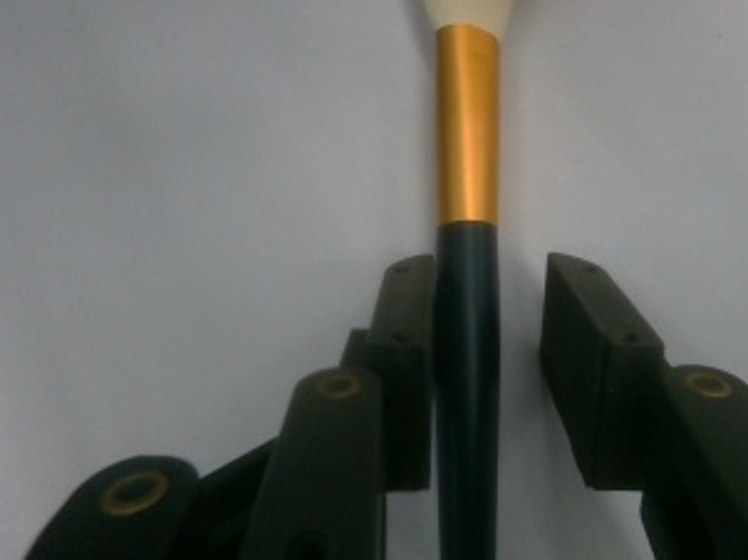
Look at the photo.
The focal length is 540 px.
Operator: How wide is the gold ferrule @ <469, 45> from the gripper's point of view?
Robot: Roughly 1.1 centimetres.
